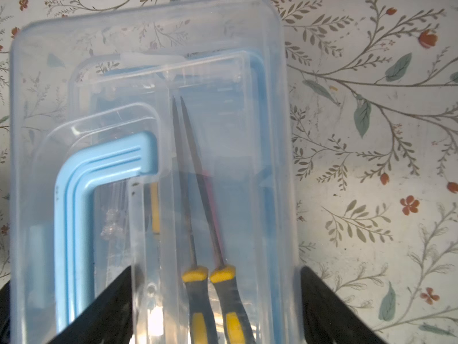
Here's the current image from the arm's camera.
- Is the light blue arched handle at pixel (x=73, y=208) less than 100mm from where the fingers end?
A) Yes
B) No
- A
